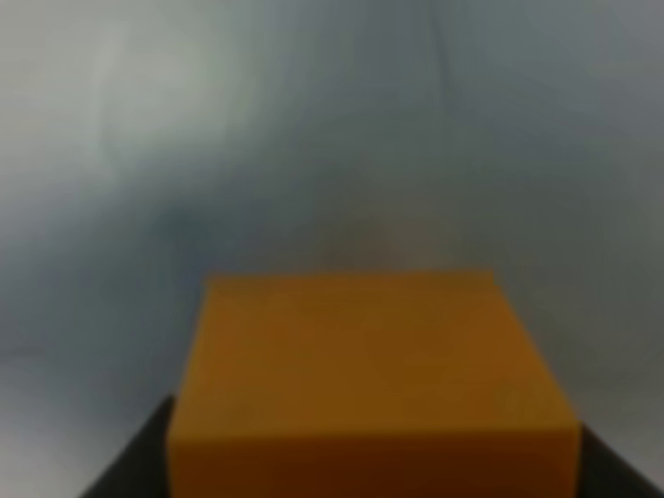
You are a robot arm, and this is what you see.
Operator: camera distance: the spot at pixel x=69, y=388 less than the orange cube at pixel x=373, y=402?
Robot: no
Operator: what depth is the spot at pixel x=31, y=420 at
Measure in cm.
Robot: The spot at pixel x=31, y=420 sits about 13.7 cm away.
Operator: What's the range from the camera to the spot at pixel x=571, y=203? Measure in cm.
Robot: That's 12.7 cm.
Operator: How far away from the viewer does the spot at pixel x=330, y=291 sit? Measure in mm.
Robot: The spot at pixel x=330, y=291 sits about 122 mm away.
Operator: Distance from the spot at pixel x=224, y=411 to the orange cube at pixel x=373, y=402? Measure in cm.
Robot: Estimated: 1.7 cm.
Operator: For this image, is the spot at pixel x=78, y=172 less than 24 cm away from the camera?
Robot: yes
